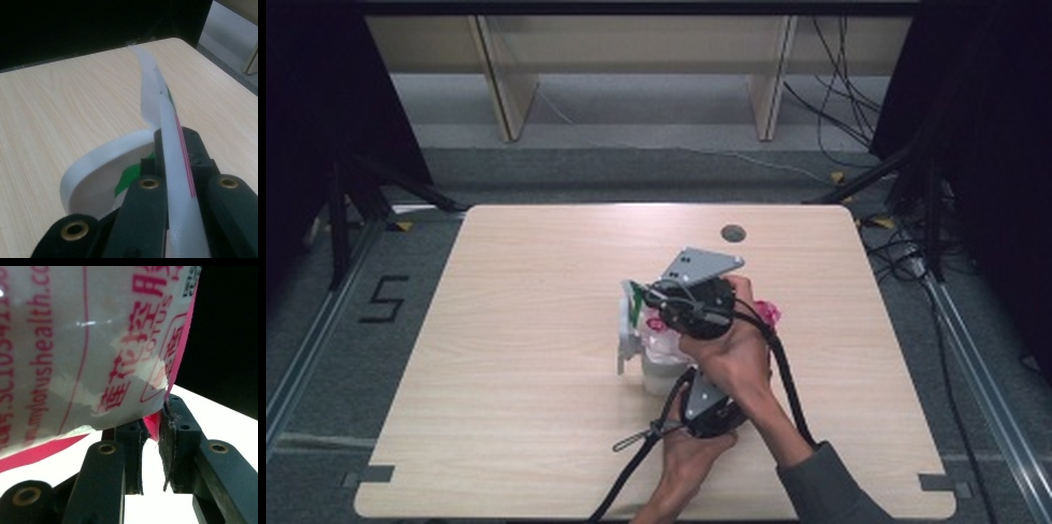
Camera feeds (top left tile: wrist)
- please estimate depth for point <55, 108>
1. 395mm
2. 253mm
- 1
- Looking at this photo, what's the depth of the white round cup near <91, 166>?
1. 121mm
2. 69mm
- 1
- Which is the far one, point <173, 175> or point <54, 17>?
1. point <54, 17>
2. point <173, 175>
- 1
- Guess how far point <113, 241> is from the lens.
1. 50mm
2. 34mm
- 1
